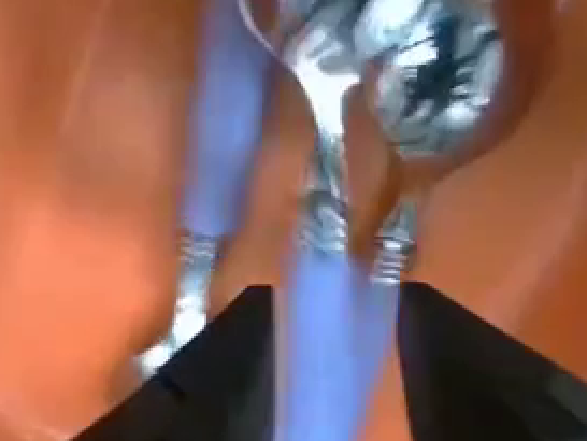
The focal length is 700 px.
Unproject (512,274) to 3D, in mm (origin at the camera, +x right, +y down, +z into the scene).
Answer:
(56, 14, 180)

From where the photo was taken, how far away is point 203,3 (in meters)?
0.143

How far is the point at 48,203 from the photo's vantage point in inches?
6.45

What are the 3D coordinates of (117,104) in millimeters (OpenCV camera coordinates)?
(-40, -27, 158)

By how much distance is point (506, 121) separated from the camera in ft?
0.523

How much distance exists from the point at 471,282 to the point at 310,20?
3.23 inches

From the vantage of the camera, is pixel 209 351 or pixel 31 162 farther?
pixel 31 162

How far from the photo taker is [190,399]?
0.224 ft

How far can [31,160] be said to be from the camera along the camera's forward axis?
0.156 m

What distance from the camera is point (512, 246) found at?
0.580 ft

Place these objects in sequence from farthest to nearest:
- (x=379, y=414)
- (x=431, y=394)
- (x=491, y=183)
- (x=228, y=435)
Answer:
1. (x=379, y=414)
2. (x=491, y=183)
3. (x=431, y=394)
4. (x=228, y=435)

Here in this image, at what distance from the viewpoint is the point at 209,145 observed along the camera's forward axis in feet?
0.521

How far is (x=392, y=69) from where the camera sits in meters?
0.145

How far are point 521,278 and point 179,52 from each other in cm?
10.2

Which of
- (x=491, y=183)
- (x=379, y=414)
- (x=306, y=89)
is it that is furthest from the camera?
(x=379, y=414)

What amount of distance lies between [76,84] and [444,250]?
0.316 ft

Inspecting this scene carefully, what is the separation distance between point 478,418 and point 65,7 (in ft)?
0.372

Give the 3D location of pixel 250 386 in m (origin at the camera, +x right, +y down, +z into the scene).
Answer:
(-0.004, 0.017, 0.072)

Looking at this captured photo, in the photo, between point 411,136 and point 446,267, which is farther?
point 446,267

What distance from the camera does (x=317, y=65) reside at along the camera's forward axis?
141mm

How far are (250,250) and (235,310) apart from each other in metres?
0.075

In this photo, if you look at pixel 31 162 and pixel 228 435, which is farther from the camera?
pixel 31 162
